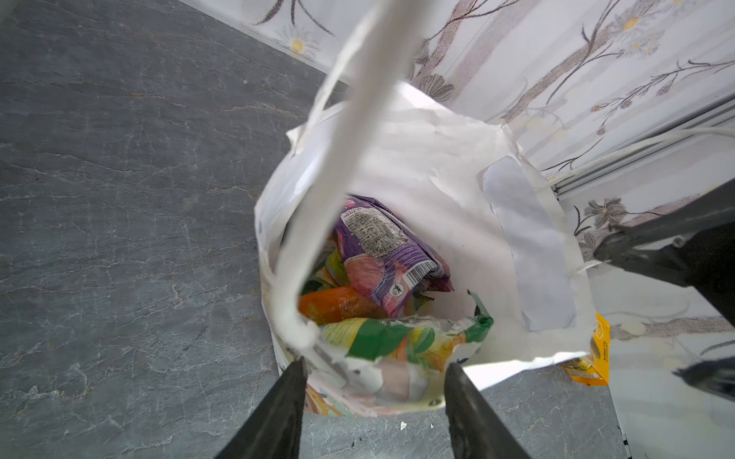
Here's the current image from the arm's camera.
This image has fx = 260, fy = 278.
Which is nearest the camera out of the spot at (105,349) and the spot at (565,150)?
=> the spot at (105,349)
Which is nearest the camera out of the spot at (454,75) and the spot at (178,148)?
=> the spot at (178,148)
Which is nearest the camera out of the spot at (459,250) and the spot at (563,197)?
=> the spot at (459,250)
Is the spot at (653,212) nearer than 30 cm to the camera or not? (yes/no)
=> no
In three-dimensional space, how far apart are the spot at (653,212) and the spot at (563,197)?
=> 22.5 cm
